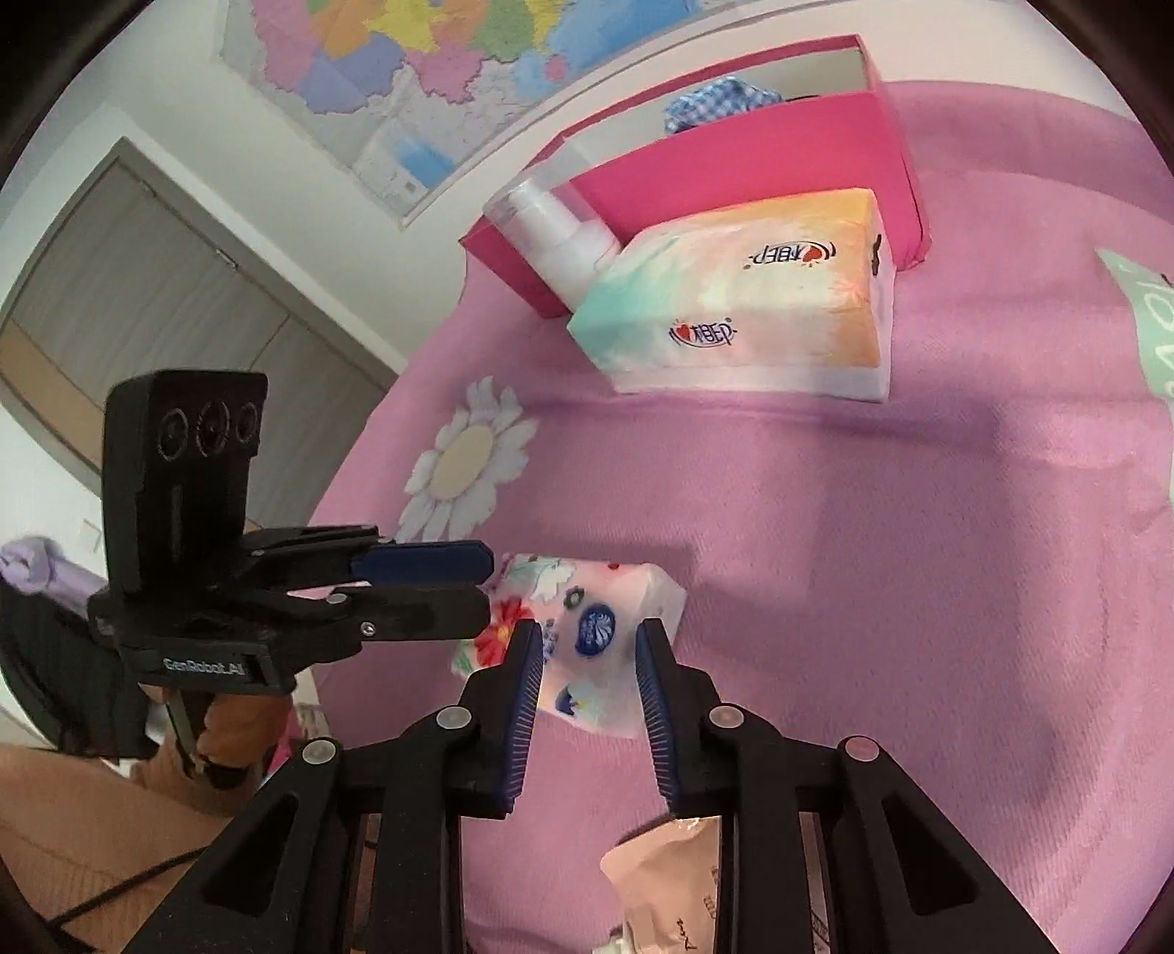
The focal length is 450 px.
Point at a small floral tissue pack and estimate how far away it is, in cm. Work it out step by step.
Position in the image: (587, 587)
Edge pixels: (544, 711), (592, 560)
Span in pixels = √((592 − 544)² + (711 − 560)²) = 158 px
Physical span ≈ 5.0 cm
Depth = focal length × physical span / span in pixels = 450 × 5.0 / 158 = 14.2 cm
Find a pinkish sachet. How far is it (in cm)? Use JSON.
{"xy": [676, 873], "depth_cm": 9.3}
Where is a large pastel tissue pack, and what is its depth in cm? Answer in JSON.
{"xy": [742, 293], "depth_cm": 12.8}
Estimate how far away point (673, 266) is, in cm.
15.4
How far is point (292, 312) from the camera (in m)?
1.095
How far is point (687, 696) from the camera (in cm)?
8.5
